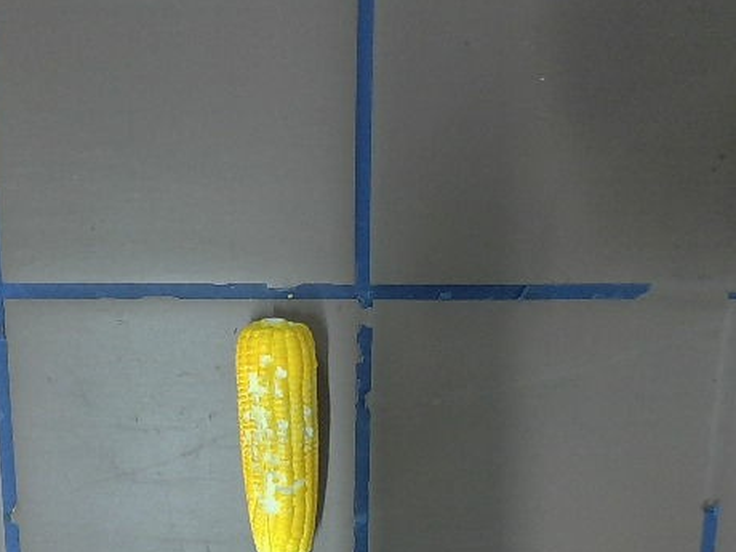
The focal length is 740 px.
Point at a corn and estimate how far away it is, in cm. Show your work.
Pixel: (276, 362)
Endpoints: (242, 458), (317, 456)
Apparent span = sqrt((317 - 242)^2 + (458 - 456)^2) = 75 px
Physical span ≈ 4.7 cm
Depth = focal length * physical span / apparent span = 740 * 4.7 / 75 = 46.4 cm
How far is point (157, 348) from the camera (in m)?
0.487
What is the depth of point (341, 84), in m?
0.456
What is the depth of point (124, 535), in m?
0.510
